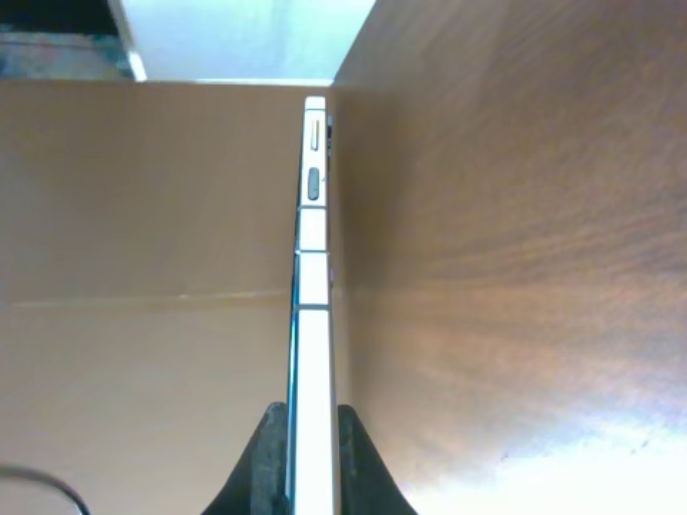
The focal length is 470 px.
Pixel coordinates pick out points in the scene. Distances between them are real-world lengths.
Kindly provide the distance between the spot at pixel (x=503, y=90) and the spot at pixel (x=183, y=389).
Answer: 27.9 in
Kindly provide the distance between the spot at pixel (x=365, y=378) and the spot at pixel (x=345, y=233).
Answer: 10.4 in
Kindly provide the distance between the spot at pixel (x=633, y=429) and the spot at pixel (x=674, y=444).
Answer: 1.0 in
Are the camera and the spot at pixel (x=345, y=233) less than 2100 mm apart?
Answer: yes
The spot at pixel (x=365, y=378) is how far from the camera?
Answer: 30.5 in
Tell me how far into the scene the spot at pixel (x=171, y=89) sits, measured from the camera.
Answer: 33.9 in
